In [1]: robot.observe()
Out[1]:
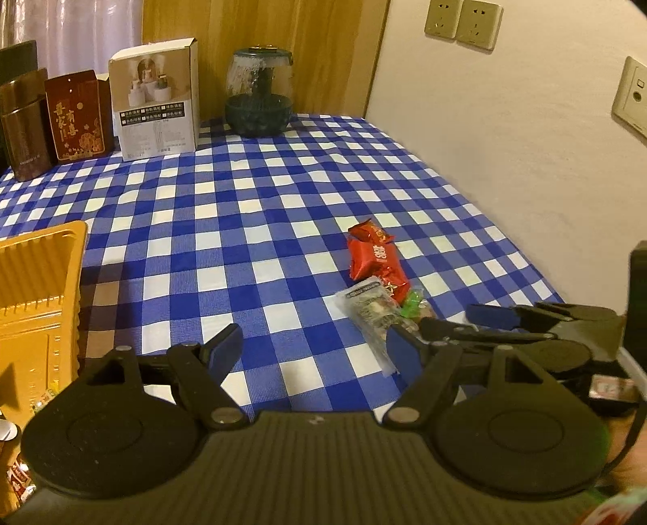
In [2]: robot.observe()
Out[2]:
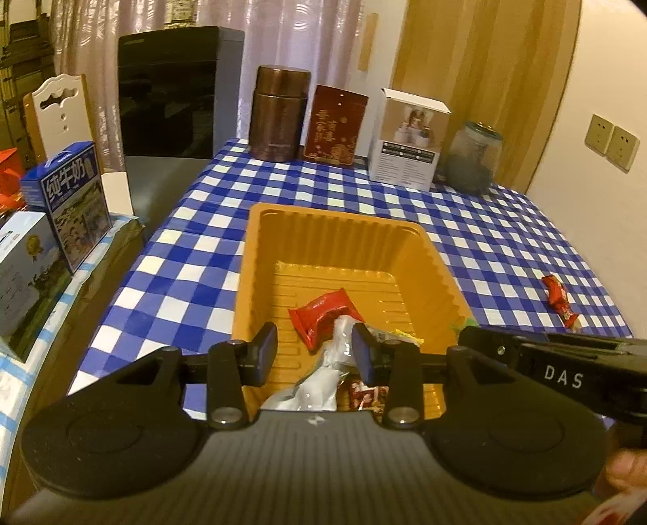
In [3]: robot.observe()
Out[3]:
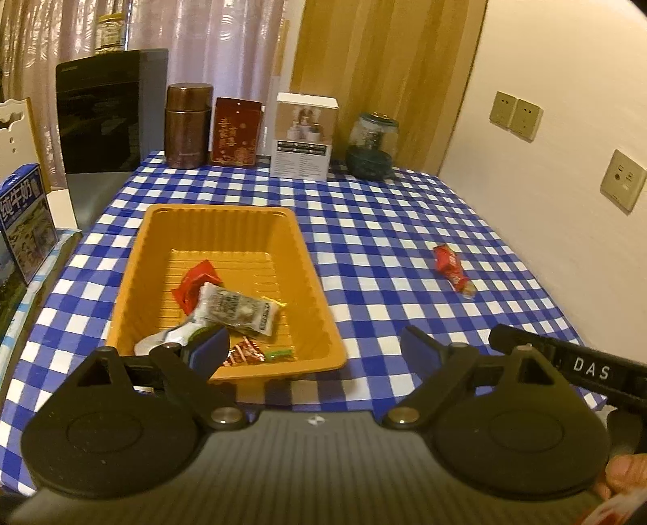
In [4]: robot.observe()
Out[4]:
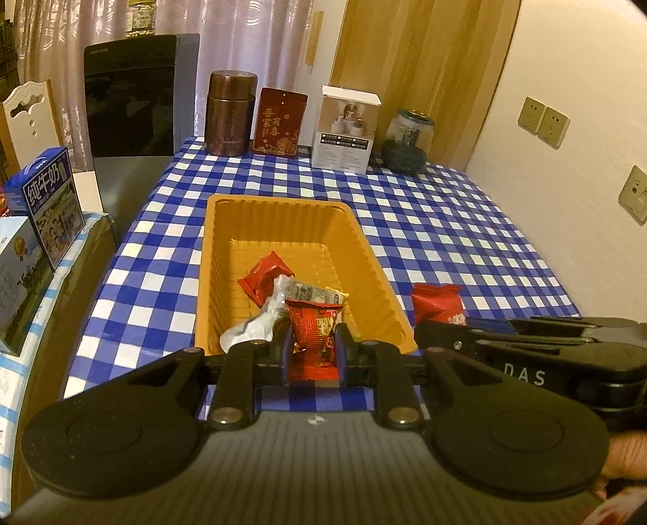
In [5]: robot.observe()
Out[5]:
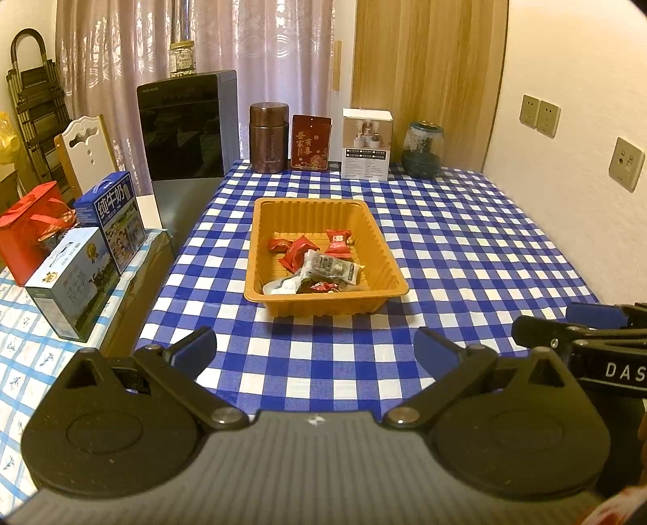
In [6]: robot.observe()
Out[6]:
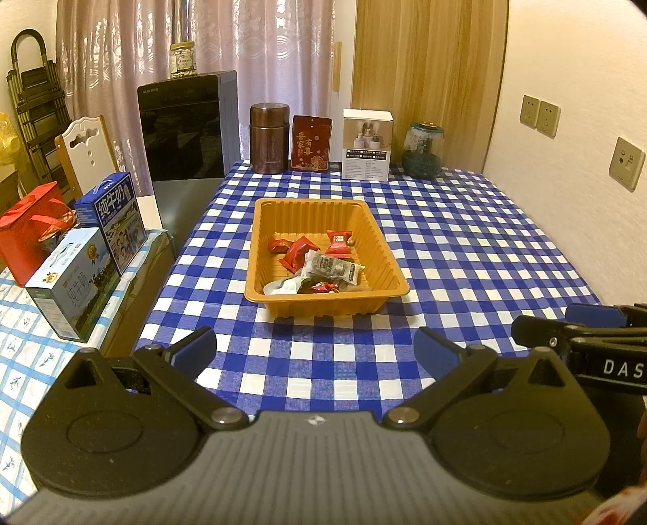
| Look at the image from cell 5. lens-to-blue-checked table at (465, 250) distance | 568 mm |
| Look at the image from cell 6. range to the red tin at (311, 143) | 803 mm |
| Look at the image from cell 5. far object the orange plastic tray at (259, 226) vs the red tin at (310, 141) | the red tin |
